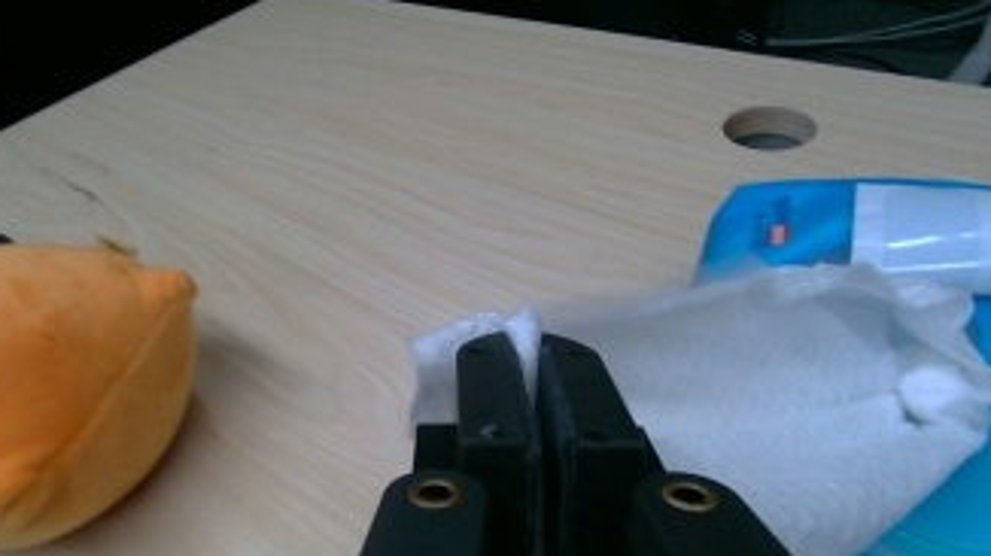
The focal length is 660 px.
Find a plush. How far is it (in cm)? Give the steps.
Location: (19, 344)
Edges: (4, 247), (4, 548)
Size in the image = 548 - 247 = 301 px
True size ≈ 10.2 cm
Depth = focal length * true size / size in the image = 660 * 10.2 / 301 = 22.4 cm
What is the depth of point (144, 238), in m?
0.40
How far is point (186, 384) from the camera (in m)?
0.27
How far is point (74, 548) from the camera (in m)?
0.26
